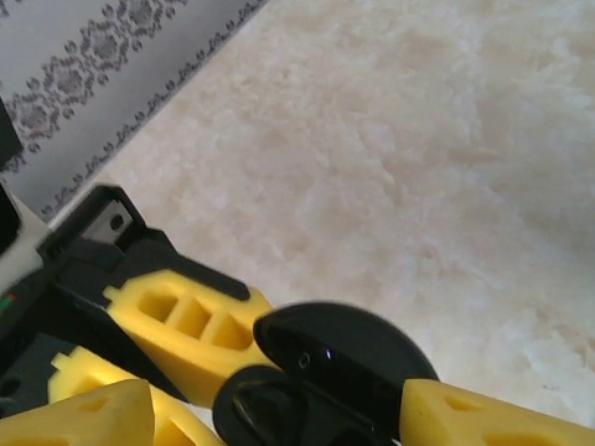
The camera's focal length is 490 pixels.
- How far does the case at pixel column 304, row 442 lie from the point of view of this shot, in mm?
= 104
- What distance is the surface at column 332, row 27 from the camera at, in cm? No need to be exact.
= 56
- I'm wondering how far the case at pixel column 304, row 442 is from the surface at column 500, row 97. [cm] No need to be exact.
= 42
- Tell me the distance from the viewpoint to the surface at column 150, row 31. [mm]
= 603
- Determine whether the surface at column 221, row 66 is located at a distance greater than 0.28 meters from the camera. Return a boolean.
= true
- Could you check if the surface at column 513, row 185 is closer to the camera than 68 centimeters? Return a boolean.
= true
